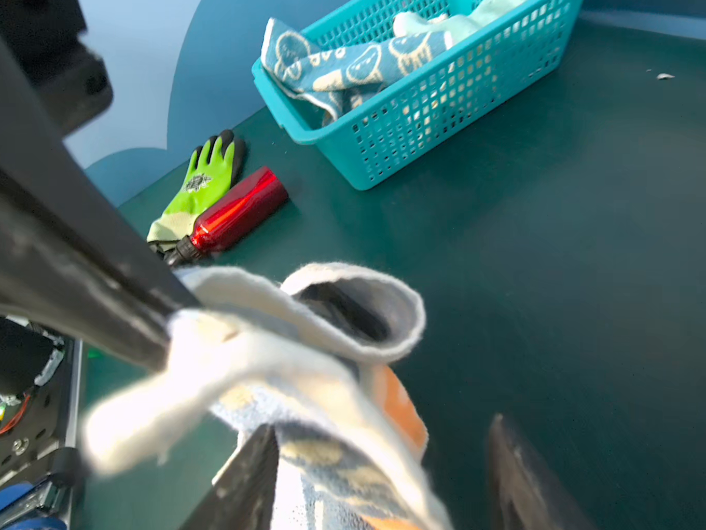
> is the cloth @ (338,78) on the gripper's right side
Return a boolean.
False
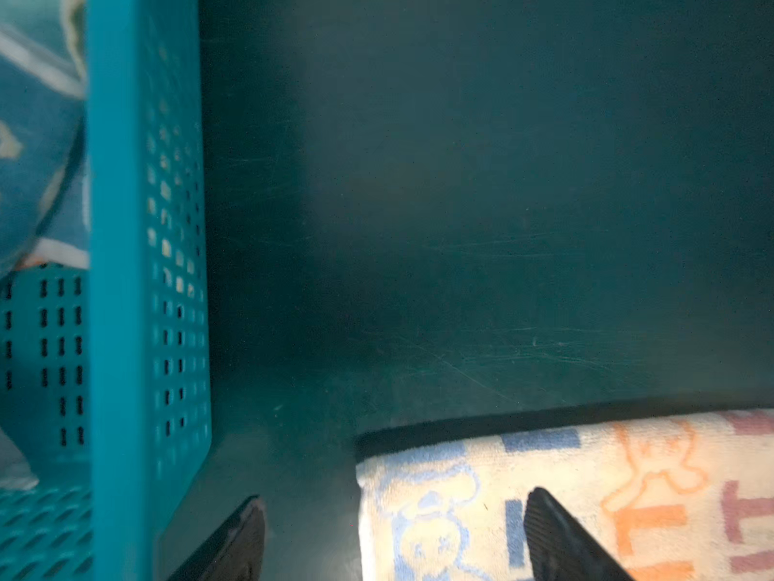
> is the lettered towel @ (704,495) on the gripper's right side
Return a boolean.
True
